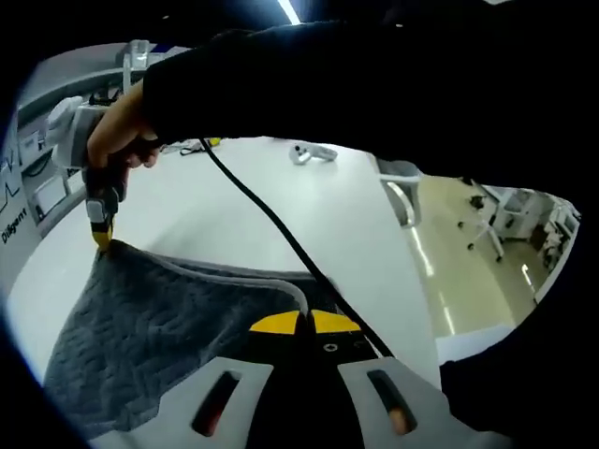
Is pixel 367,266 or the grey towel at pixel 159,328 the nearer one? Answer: The grey towel at pixel 159,328
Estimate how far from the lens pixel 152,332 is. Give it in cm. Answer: 11.8 cm
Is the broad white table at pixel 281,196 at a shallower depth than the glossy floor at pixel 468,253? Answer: Yes
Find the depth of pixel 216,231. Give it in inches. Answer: 10.7 in
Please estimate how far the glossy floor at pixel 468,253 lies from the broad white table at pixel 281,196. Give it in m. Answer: 1.899 m
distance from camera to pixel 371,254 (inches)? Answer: 9.0 in
